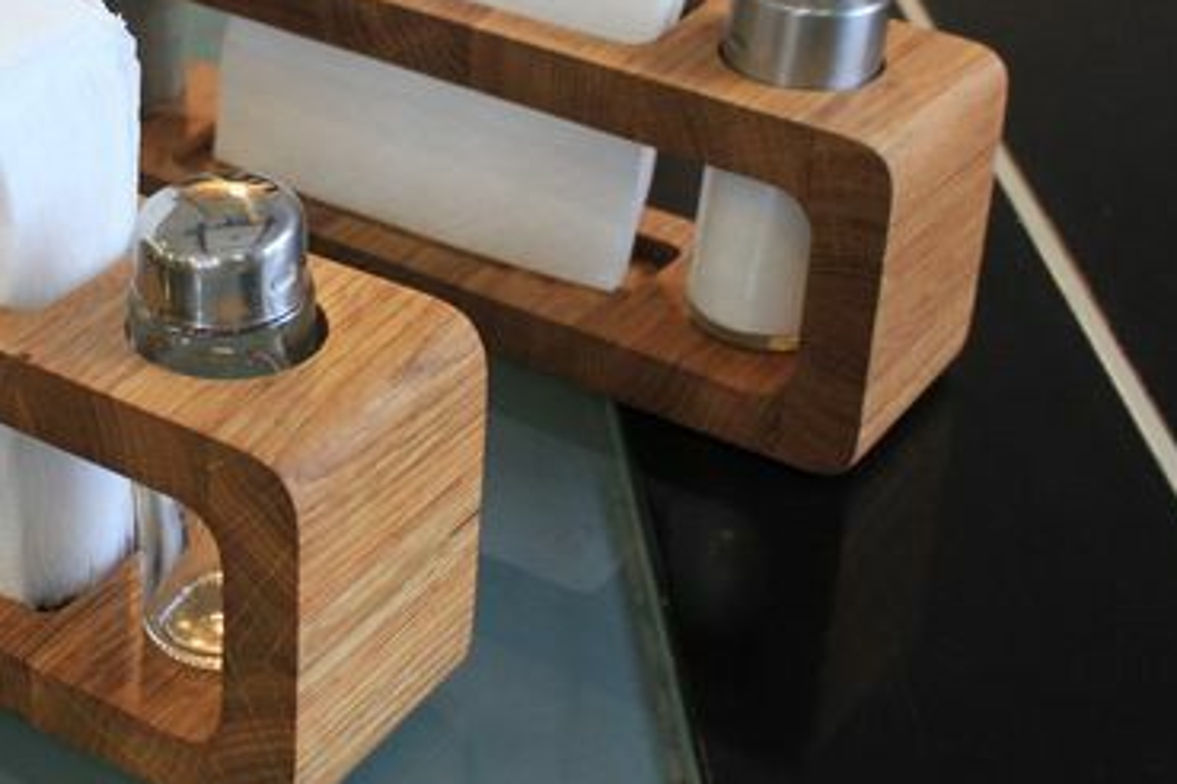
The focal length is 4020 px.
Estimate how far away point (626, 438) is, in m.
0.860
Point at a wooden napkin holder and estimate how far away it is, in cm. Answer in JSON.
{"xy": [68, 380], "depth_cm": 70.9}
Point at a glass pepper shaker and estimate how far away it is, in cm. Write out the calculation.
Position in the image: (212, 333)
Opposite edges: (173, 658), (237, 180)
Size in the image = sqrt((237 - 173)**2 + (658 - 180)**2) = 482 px
True size ~ 8.6 cm
Distance = focal length * true size / size in the image = 4020 * 8.6 / 482 = 71.7 cm
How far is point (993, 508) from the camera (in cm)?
83.2
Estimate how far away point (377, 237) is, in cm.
90.9
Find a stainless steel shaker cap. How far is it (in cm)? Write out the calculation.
Position in the image: (221, 256)
Opposite edges: (132, 256), (307, 253)
Size in the image = sqrt((307 - 132)**2 + (256 - 253)**2) = 175 px
True size ~ 3.1 cm
Distance = focal length * true size / size in the image = 4020 * 3.1 / 175 = 71.2 cm
